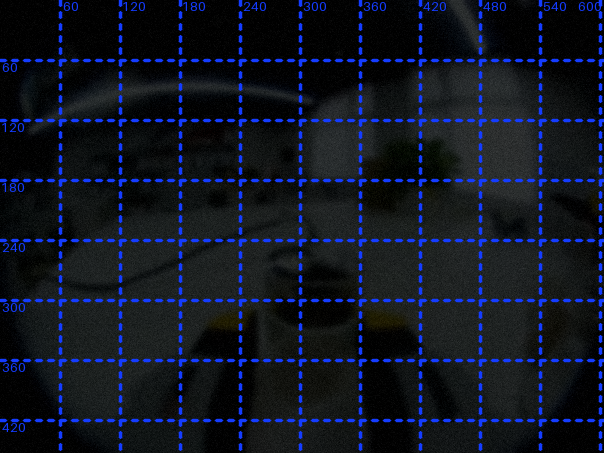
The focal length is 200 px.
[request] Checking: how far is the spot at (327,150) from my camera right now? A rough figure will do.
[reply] 378 centimetres
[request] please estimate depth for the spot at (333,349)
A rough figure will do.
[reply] 8 centimetres
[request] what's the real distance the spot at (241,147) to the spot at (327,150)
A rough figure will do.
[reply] 226 centimetres
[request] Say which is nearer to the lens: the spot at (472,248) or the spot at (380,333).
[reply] the spot at (380,333)
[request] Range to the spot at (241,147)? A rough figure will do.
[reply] 454 centimetres
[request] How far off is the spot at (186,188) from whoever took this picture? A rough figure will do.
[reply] 136 centimetres
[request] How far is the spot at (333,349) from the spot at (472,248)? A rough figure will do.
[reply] 47 centimetres
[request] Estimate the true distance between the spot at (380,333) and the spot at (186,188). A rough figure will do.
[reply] 167 centimetres
